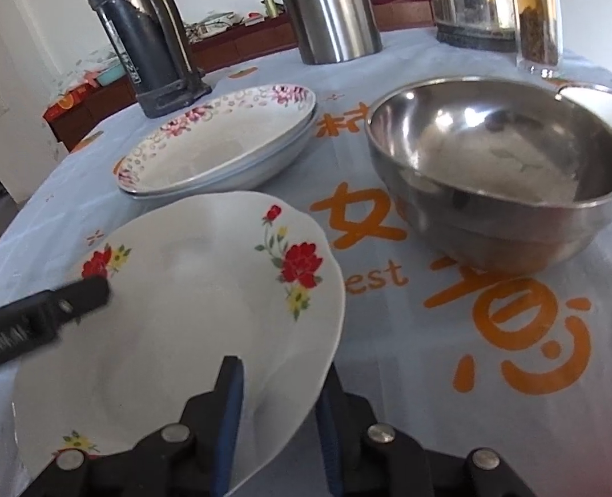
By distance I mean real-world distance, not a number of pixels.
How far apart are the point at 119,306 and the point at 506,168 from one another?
0.216 meters

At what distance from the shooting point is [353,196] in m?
0.213

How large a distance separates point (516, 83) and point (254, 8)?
2465 millimetres

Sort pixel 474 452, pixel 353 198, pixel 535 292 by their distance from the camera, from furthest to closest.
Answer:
pixel 353 198
pixel 535 292
pixel 474 452

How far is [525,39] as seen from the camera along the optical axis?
311 mm

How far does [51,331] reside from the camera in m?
0.103

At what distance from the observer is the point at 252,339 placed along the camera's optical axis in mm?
148

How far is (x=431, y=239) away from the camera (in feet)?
0.458

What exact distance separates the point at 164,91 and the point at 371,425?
0.538 meters

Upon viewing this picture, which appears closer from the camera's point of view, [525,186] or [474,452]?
[474,452]

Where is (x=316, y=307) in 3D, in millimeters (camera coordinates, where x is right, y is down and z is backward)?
(4, 21, -124)

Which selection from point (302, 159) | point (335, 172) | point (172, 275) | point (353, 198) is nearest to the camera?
point (172, 275)

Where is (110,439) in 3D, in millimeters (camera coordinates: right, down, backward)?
(-85, 83, -120)

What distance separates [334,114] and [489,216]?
0.239 meters

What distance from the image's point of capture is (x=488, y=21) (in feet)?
1.280

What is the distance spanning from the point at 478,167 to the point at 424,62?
1.049 ft

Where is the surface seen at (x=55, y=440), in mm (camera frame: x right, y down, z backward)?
(-111, 85, -109)

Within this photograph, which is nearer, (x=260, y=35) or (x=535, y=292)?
(x=535, y=292)

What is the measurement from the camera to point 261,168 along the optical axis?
21.7 cm

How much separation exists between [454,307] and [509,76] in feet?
1.106

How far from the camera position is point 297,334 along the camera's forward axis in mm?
124

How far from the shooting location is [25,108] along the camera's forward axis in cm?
226.8
